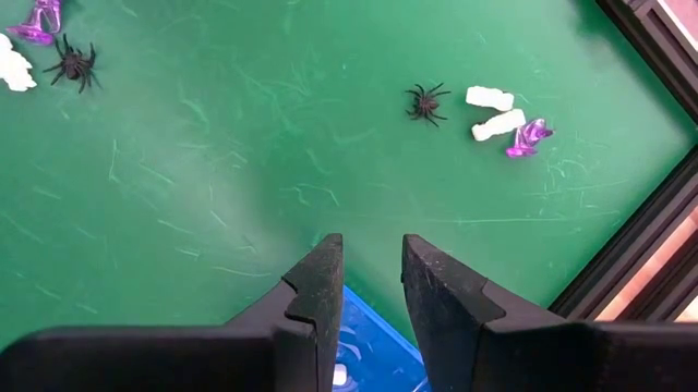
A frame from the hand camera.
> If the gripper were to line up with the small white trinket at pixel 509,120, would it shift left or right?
Right
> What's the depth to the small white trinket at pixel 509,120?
~25.1 cm
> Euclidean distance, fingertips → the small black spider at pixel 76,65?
~23.6 cm
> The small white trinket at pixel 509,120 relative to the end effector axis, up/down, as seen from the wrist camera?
1.6 cm up
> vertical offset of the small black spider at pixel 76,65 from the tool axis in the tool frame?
5.3 cm up
